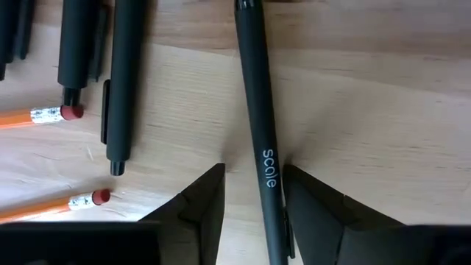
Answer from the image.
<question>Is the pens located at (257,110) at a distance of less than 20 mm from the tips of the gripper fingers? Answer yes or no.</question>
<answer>No.</answer>
